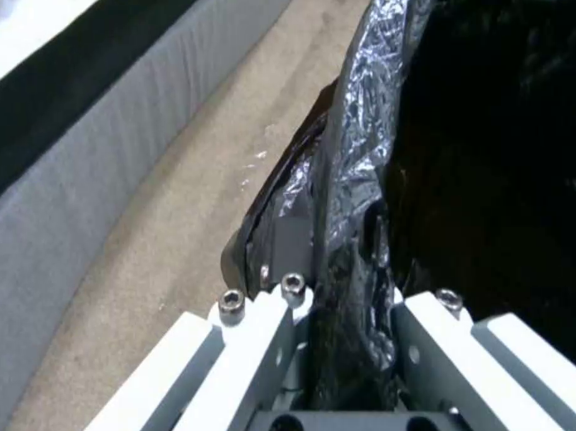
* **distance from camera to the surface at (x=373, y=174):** 10 cm.
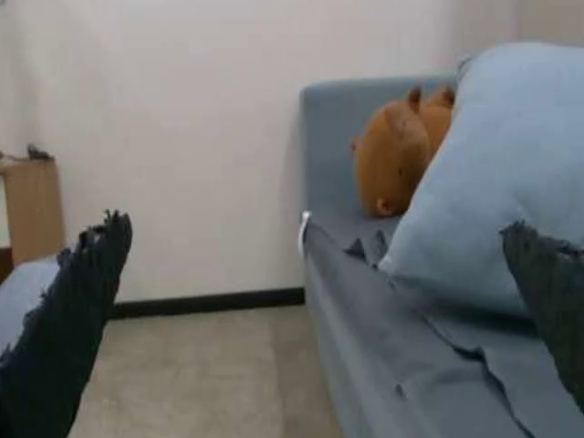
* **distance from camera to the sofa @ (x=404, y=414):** 42 cm.
